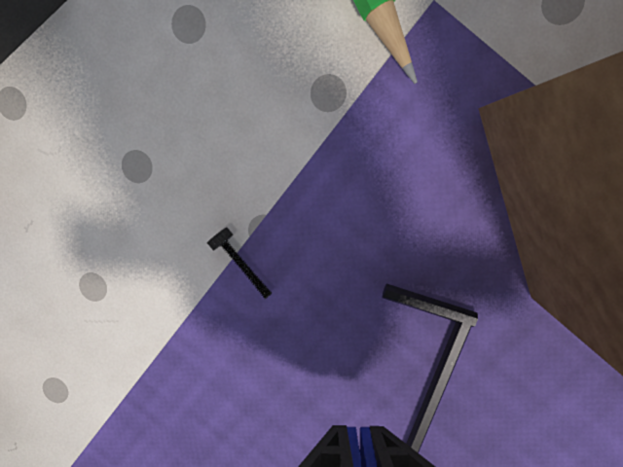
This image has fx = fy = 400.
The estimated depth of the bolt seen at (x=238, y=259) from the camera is 0.112 meters.
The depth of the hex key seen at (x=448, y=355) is 0.111 meters.
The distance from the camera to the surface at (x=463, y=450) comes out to 0.120 meters.
